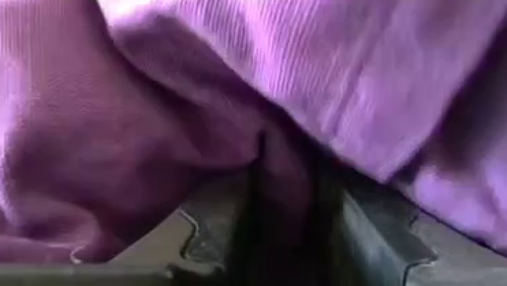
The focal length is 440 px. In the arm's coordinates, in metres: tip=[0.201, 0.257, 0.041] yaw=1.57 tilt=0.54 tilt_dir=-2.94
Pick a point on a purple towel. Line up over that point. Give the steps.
Purple towel: pixel (354, 30)
Going straight down, the gripper lands at: (288, 178)
Gap right in the image ≈ 0.012 m
Gap up in the image ≈ 0.023 m
Image right, in the arm's axes = (cos(yaw), sin(yaw)) = (cos(1.57), sin(1.57)) = (0.001, 1.000)
Image up, in the arm's axes = (-sin(yaw), cos(yaw)) = (-1.000, 0.001)
Move = gap right × image right + gap up × image up = 0.012 × (0.001, 1.000) + 0.023 × (-1.000, 0.001) = (-0.023, 0.012) m
Target = tip + move = (0.201, 0.257) + (-0.023, 0.012) = (0.178, 0.269) m
Length of the move = √((-0.023)² + 0.012²) = 0.026 m
Lined up before the move (within 0.02 m)? 0.026 ≥ 0.02, so no
